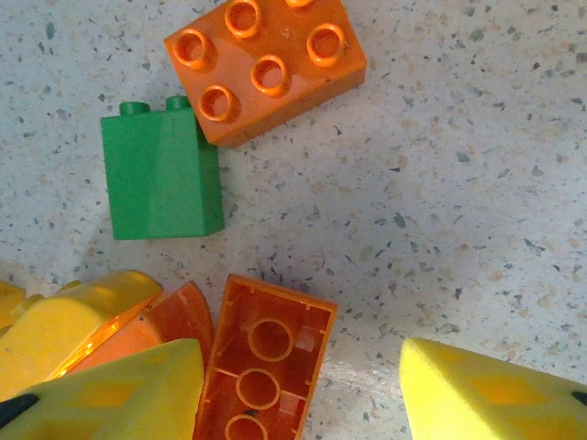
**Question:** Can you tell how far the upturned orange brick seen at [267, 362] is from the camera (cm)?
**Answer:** 10.4 centimeters

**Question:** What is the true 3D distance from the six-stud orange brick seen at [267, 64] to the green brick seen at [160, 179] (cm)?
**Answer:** 4.6 centimeters

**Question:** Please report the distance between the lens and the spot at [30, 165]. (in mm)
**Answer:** 132 millimeters

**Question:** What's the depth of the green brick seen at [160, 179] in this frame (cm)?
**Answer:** 10.7 centimeters

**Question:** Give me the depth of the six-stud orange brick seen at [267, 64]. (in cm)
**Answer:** 9.2 centimeters

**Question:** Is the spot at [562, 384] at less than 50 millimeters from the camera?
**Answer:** no

